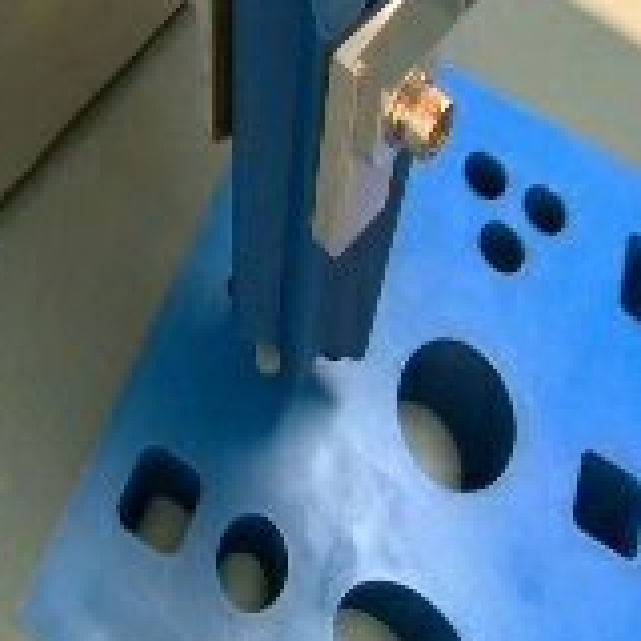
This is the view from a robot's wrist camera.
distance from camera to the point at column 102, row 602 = 18 cm.
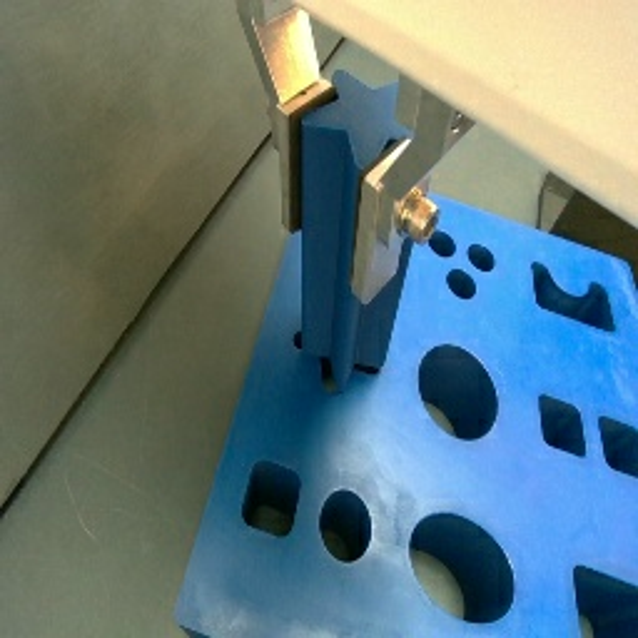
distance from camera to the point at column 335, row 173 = 13 cm.
